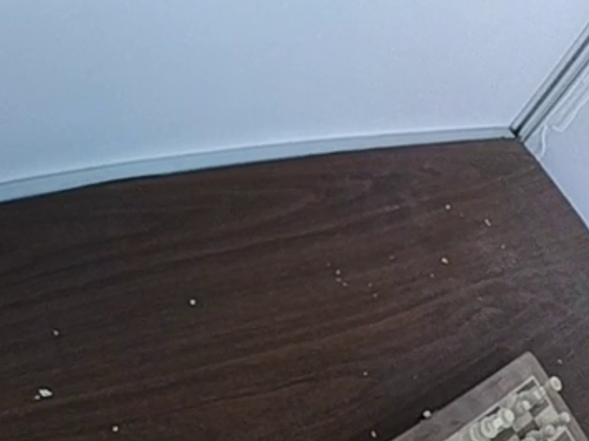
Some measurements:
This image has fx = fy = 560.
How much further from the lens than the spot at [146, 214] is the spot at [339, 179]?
123 mm more distance.
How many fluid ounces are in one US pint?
16 fluid ounces
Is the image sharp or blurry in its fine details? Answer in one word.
Blurry
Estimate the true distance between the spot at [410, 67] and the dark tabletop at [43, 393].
approx 510 mm
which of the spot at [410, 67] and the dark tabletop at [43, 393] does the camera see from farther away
The farther one is the spot at [410, 67].
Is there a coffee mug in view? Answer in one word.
No
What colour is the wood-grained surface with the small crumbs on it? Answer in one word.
Brown
